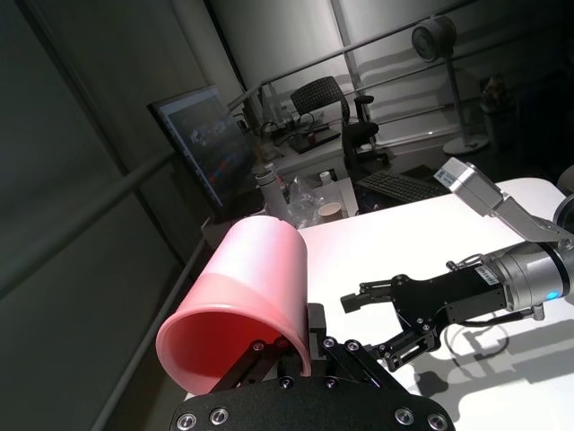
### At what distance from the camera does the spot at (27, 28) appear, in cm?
108.8 cm

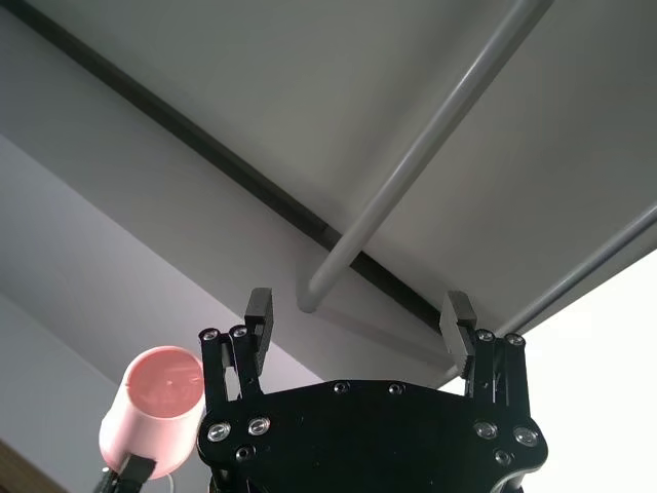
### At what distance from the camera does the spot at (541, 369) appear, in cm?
39.9 cm

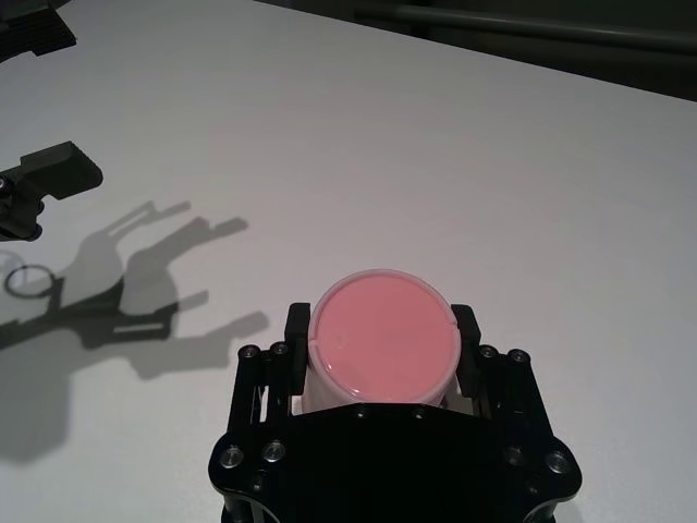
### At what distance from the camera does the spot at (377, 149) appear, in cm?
32.6 cm

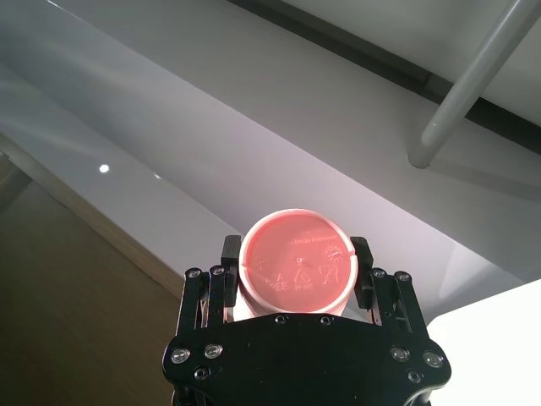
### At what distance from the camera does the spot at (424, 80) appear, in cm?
89.4 cm

